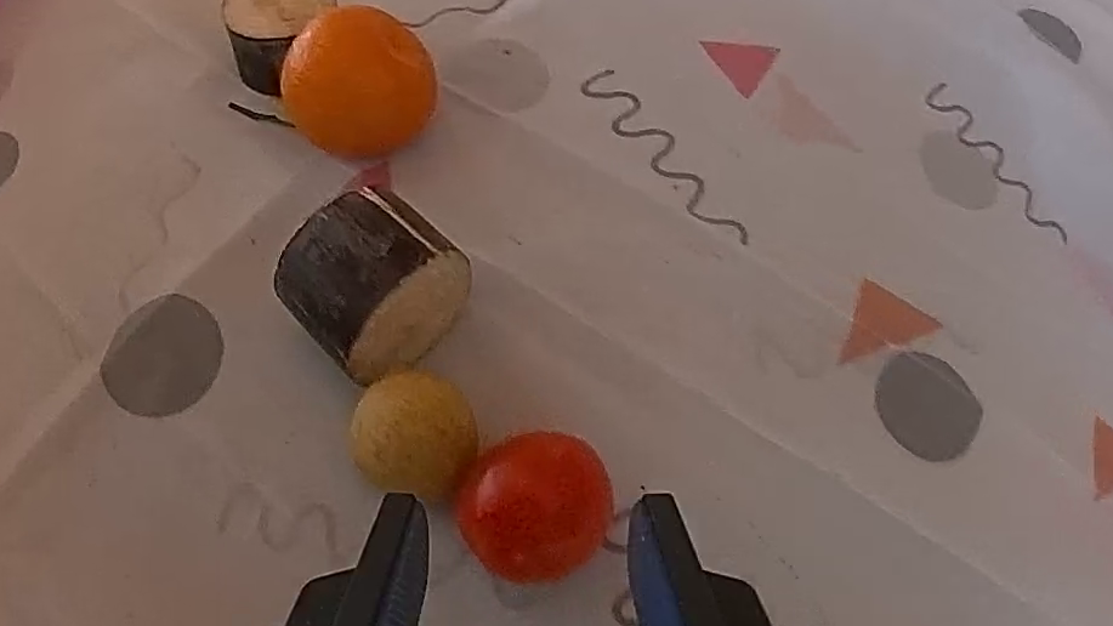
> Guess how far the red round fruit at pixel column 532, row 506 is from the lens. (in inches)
5.2
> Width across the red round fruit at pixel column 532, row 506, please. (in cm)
2.9
